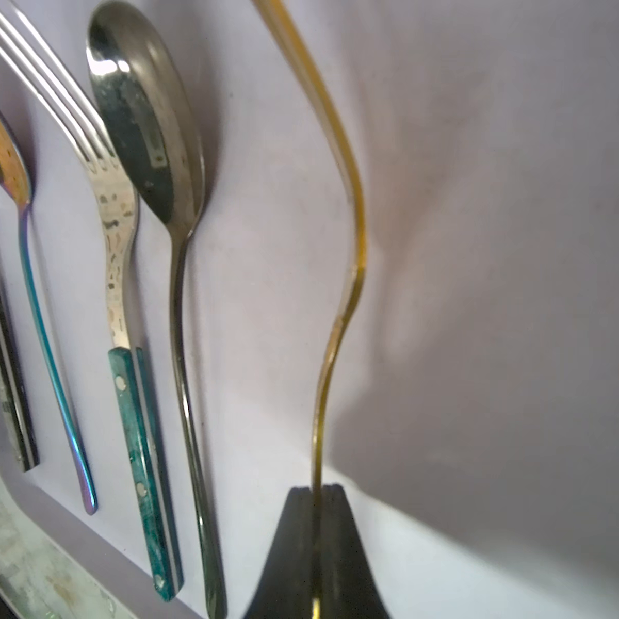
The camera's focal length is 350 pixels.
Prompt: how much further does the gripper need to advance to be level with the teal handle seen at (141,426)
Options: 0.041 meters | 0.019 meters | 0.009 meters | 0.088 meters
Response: 0.041 meters

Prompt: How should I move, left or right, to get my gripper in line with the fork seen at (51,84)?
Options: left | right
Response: left

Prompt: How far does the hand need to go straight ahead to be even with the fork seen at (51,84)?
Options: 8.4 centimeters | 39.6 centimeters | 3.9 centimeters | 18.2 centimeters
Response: 8.4 centimeters

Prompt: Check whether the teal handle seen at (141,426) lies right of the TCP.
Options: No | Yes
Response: No

